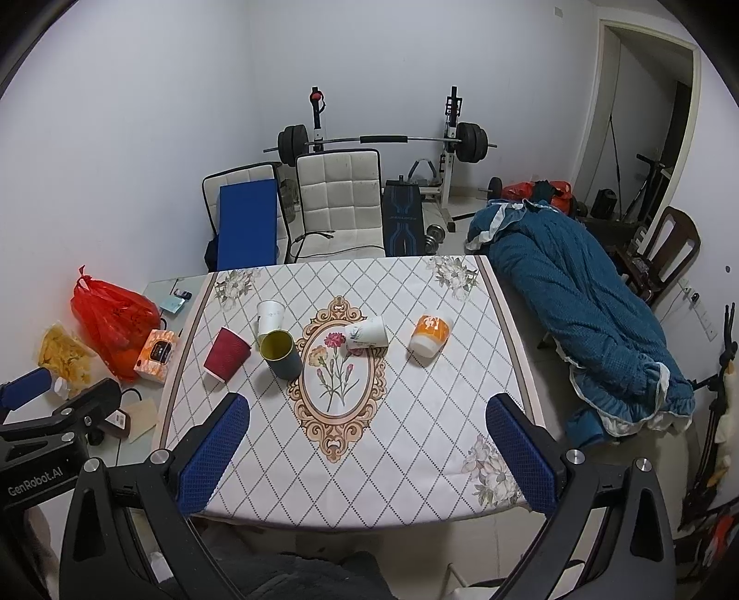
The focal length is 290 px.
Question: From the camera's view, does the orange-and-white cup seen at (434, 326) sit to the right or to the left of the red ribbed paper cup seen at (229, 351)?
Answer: Right

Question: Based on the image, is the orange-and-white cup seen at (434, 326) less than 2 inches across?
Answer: Nope

